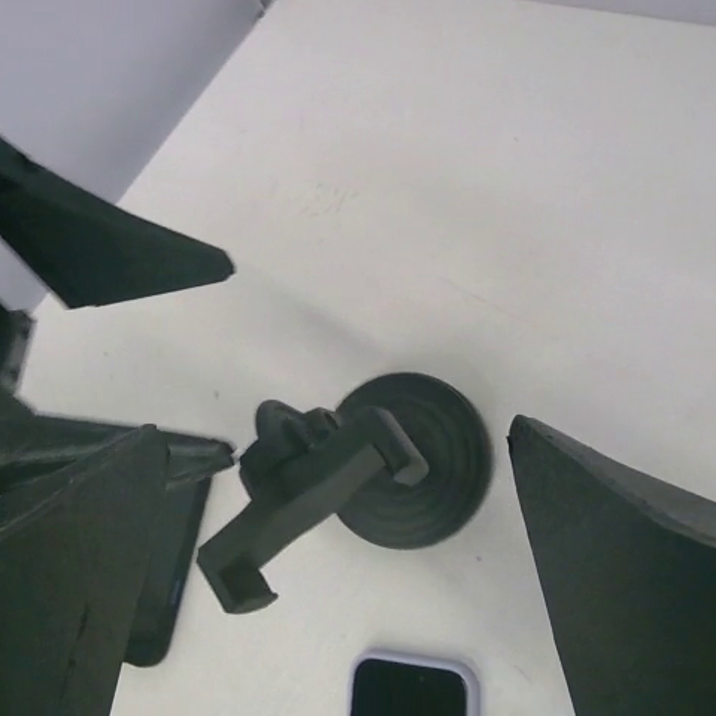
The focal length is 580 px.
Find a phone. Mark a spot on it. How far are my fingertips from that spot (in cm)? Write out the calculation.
Where the fingertips would meet: pixel (338, 434), depth: about 14.9 cm
Phone: pixel (393, 685), depth: about 33.4 cm
Forward = object depth - fingertip depth = 33.4 - 14.9 = 18.5 cm
Right of the fingertips: about 3.0 cm
Down from the fingertips: about 16.7 cm
Total distance = sqrt(forward^2 + right^2 + down^2) = sqrt(18.5^2 + 3.0^2 + 16.7^2) = 25.1 cm
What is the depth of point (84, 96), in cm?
63.8
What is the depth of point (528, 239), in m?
0.413
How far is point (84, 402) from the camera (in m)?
0.553
